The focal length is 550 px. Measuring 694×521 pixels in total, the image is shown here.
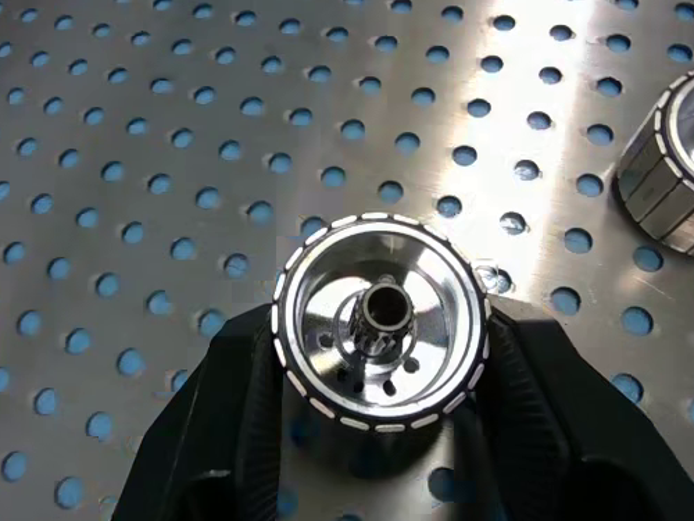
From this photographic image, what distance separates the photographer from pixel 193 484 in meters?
0.06

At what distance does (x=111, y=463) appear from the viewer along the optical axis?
116 millimetres

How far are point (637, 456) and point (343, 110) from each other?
10.9 cm

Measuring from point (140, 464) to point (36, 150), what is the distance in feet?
0.39

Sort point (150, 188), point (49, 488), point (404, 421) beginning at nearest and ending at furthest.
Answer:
1. point (404, 421)
2. point (49, 488)
3. point (150, 188)

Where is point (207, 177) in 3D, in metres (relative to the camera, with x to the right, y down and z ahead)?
(-0.037, -0.022, 0.143)

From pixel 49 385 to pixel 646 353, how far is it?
132 millimetres

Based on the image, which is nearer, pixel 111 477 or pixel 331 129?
pixel 111 477

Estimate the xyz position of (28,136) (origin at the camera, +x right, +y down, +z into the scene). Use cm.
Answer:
(-9.2, -3.6, 15.2)

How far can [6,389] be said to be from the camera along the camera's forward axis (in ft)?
0.40

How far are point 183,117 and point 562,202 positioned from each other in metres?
0.10

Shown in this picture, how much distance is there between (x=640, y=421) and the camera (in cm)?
7.1

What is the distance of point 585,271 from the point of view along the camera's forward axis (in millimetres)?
126

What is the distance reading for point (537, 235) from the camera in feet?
0.43

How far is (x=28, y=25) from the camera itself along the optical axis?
0.557 ft

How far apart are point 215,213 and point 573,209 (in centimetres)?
8.8

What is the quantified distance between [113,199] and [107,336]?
3.8 cm

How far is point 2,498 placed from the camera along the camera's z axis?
0.373 ft

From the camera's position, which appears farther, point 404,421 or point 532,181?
point 532,181

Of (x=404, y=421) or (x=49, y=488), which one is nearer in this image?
(x=404, y=421)

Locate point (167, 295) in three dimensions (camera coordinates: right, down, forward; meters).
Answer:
(-0.044, 0.009, 0.131)

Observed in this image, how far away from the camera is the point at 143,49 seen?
16.2 cm

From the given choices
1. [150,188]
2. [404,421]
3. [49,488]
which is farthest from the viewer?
[150,188]
